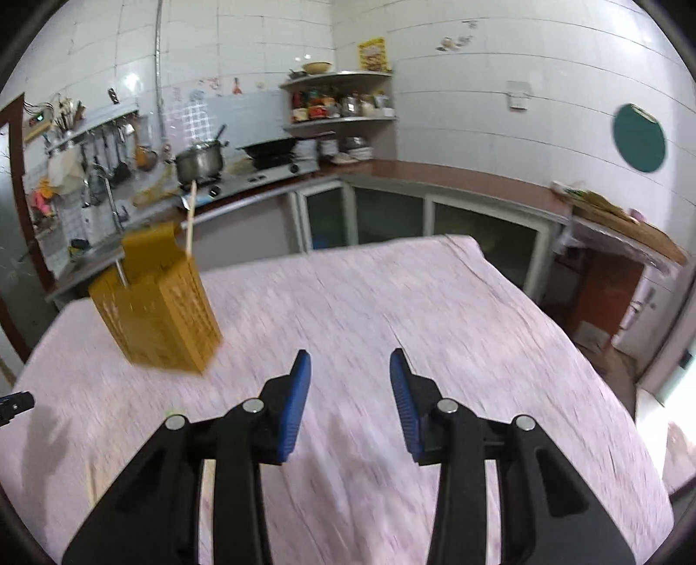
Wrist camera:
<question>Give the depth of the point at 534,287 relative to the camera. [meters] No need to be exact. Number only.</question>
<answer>0.82</answer>
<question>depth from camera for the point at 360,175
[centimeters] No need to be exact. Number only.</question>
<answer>125</answer>
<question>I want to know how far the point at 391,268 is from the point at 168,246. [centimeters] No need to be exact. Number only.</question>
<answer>34</answer>
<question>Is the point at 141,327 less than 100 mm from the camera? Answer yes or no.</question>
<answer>no</answer>
